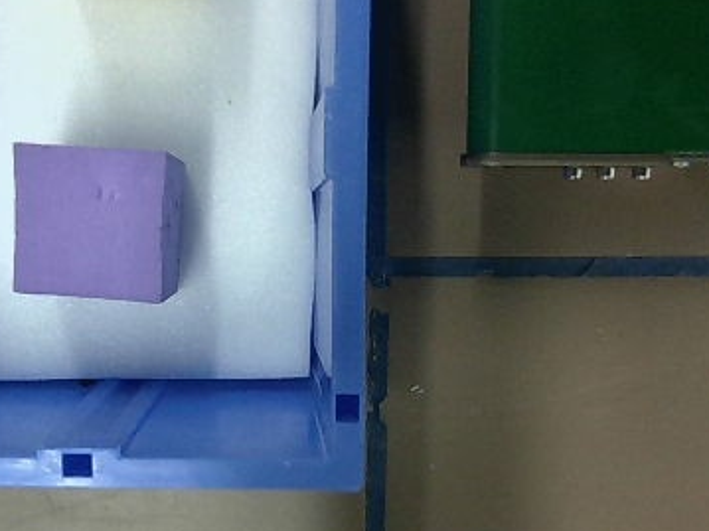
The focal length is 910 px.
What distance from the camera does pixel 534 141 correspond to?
38.8 cm

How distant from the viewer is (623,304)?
0.463m

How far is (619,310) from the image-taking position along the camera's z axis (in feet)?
1.518

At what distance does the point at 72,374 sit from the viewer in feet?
1.342

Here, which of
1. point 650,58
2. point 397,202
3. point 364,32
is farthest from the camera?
point 397,202

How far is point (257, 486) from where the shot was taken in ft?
1.083

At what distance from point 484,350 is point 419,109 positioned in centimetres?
12.2

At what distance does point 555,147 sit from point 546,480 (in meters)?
0.174

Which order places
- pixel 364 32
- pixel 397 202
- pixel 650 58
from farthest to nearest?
pixel 397 202, pixel 650 58, pixel 364 32

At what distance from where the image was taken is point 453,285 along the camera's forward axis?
1.498 ft

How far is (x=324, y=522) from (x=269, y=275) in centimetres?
13.4

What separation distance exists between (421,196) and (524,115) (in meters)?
0.080

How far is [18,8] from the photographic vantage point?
1.315 ft

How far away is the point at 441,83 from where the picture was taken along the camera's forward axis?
1.481 ft

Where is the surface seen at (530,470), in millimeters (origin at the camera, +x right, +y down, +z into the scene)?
(88, 104, 463)

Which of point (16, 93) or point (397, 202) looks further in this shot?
point (397, 202)

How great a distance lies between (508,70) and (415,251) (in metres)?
0.104

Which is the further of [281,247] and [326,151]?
[281,247]

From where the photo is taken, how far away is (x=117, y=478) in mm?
320

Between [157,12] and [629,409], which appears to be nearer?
[157,12]

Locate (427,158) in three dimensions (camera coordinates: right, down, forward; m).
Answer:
(0.035, -0.051, 0.453)

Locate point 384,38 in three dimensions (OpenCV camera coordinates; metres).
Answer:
(0.013, -0.107, 0.448)

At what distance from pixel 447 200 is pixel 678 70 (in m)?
0.116
